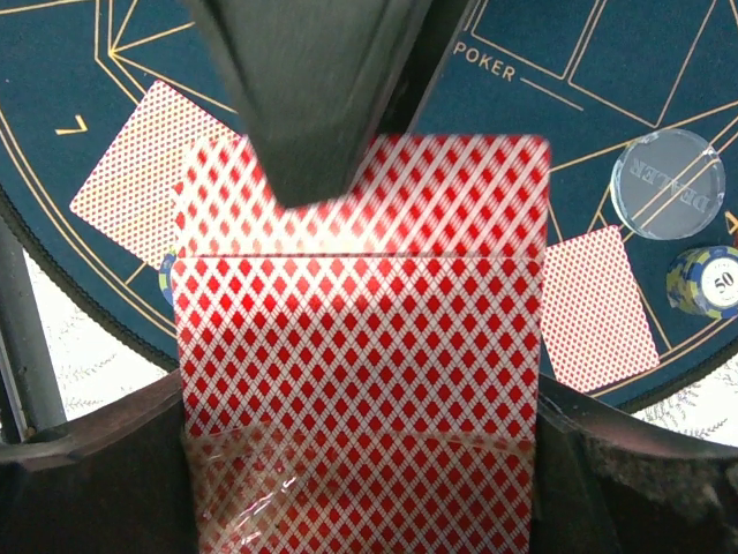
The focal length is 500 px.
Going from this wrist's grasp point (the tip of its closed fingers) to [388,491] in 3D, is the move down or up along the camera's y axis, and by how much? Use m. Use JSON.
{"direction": "down", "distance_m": 0.018}

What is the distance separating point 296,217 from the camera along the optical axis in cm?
8.3

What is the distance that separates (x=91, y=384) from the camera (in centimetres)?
28.0

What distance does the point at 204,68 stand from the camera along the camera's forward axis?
0.278 metres

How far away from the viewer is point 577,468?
70mm

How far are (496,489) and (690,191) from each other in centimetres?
27.4

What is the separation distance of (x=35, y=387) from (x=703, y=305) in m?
0.382

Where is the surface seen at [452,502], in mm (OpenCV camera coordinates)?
(15, 40, 87)

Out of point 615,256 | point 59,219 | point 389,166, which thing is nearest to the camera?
point 389,166

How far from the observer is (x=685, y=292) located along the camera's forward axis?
0.922 feet

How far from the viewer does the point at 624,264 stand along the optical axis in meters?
0.295

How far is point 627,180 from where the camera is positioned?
0.289m

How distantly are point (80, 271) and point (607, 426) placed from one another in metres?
0.281

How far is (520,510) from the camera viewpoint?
3.40 inches

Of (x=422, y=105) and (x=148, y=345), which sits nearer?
(x=422, y=105)

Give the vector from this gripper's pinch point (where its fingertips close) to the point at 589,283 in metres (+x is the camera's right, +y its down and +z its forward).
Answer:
(0.133, -0.016, 0.144)

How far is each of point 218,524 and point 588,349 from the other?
25.6 cm

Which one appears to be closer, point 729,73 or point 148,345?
point 148,345

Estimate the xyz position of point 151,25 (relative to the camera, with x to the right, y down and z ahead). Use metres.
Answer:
(-0.121, -0.140, 0.275)

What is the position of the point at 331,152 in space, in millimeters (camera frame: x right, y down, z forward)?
(-6, -19, 76)

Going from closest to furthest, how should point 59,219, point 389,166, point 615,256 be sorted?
point 389,166 < point 59,219 < point 615,256

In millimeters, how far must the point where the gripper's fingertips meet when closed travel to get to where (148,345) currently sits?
177

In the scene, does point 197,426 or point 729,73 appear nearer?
point 197,426

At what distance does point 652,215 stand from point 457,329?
25.7 centimetres

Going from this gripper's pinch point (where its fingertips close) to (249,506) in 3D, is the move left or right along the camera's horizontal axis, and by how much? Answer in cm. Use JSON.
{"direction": "left", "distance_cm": 1.8}

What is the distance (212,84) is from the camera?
0.278 metres

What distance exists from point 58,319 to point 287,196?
0.850 ft
